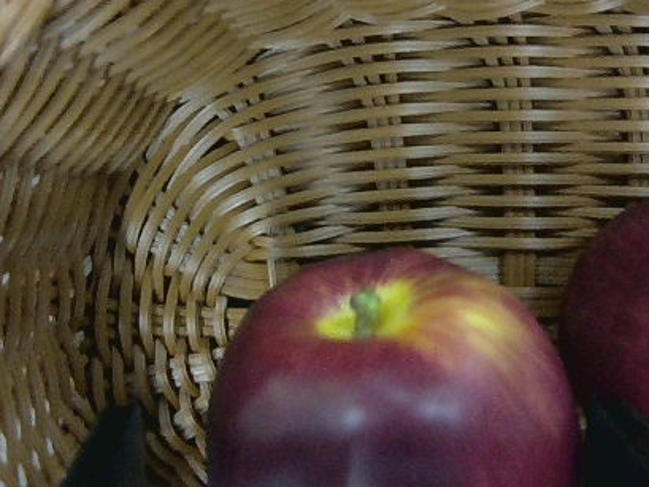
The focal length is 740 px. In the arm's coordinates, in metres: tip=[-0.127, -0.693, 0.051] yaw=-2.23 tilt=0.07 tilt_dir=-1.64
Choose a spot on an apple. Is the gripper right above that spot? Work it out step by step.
Apple: pixel (391, 398)
Spot straight below the gripper: (359, 421)
Offset right in the picture ≈ 0.002 m
Offset up in the picture ≈ 0.018 m
Picture right, in the arm's axes = (cos(yaw), sin(yaw)) = (cos(-2.23), sin(-2.23)) = (-0.612, -0.790)
Picture up, in the arm's axes = (-sin(yaw), cos(yaw)) = (0.790, -0.612)
Move = offset right · picture right + offset up · picture up = 0.002 · (-0.612, -0.790) + 0.018 · (0.790, -0.612) = (0.013, -0.013) m
Goal = tip + move = (-0.127, -0.693) + (0.013, -0.013) = (-0.114, -0.706) m
Length of the move = √(0.013² + (-0.013)²) = 0.018 m
Lined up (within 0.02 m)? 0.018 < 0.02, so yes
